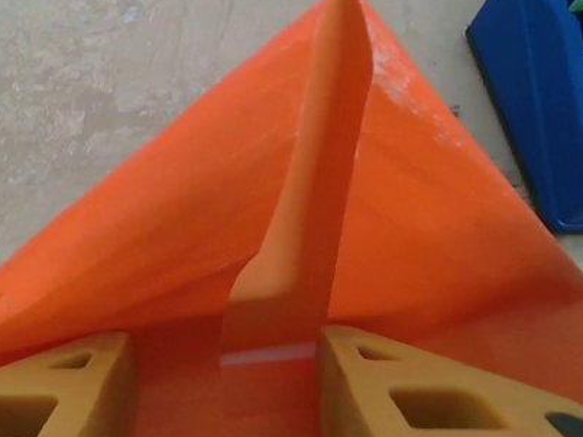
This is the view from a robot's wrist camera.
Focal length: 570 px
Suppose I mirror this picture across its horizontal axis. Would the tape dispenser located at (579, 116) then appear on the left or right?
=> right
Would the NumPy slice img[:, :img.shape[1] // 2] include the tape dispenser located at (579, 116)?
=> no
